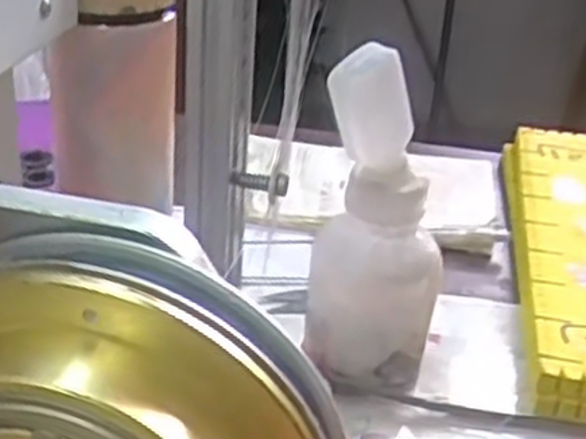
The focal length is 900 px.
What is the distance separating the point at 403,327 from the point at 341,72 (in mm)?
143

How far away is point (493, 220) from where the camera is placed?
684 millimetres

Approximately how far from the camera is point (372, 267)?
1.490ft

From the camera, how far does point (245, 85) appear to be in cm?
37.8

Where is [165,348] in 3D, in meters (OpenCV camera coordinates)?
(-0.028, 0.028, 0.194)

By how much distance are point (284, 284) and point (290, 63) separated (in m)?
0.211

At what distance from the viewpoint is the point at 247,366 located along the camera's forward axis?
0.193 metres

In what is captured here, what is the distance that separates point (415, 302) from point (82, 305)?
29.3cm

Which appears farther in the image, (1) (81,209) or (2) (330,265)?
(2) (330,265)

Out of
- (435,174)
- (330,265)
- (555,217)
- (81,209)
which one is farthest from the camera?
(435,174)

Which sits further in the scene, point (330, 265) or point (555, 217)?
point (555, 217)

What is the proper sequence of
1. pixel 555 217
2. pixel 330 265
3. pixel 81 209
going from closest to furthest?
pixel 81 209, pixel 330 265, pixel 555 217

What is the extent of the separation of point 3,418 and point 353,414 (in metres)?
0.310

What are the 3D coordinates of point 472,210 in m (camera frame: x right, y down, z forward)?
(0.131, -0.006, 0.680)

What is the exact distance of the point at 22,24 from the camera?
1.155 feet

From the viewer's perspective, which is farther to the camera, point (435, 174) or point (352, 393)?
point (435, 174)

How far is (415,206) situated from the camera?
45.5 centimetres

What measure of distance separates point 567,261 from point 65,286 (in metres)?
0.462

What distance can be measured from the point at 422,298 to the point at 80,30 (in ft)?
0.707

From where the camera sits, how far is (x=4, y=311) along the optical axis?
7.83 inches

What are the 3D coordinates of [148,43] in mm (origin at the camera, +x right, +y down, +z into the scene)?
(-69, -84, 428)

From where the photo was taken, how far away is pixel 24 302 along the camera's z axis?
7.72 inches

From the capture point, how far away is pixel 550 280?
1.877ft
